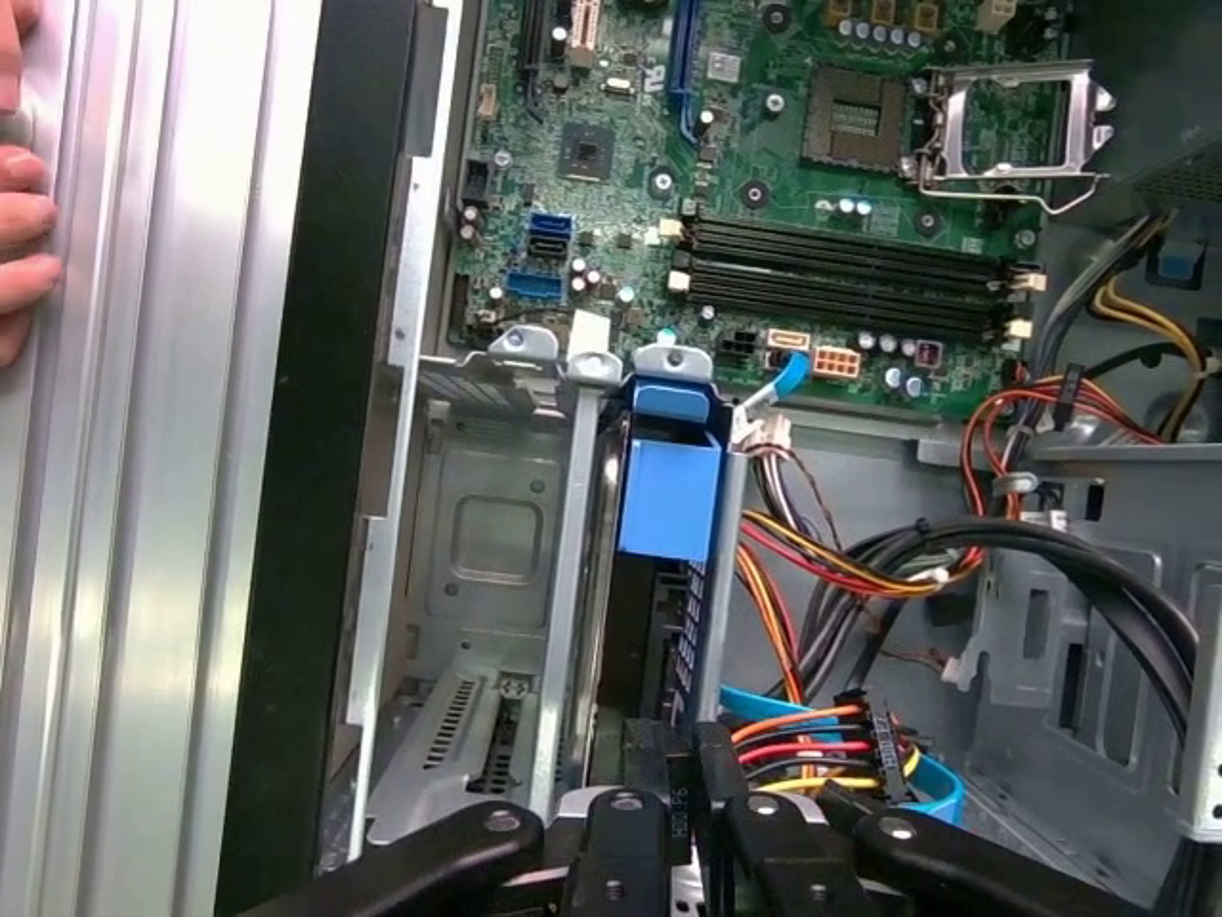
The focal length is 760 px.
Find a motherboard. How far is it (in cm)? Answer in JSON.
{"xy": [690, 170], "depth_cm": 32.2}
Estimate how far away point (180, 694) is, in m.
0.330
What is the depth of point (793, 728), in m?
0.175
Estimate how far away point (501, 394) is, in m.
0.259
